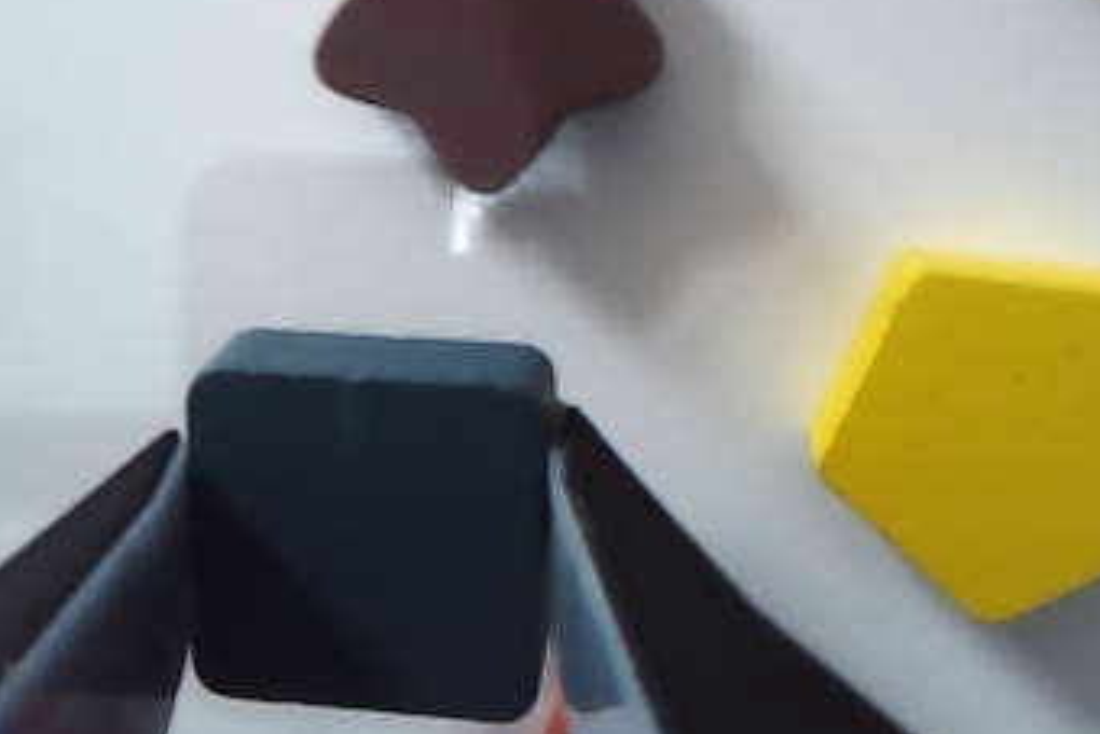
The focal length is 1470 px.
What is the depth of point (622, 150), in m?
0.15
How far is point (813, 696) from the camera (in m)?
0.07
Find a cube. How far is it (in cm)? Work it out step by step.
Position in the image: (373, 518)
Edges: (365, 711), (371, 339)
Size in the image = √((371 − 365)² + (711 − 339)²) = 372 px
True size ≈ 2.9 cm
Depth = focal length × true size ÷ size in the image = 1470 × 2.9 ÷ 372 = 11.5 cm
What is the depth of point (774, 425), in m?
0.16
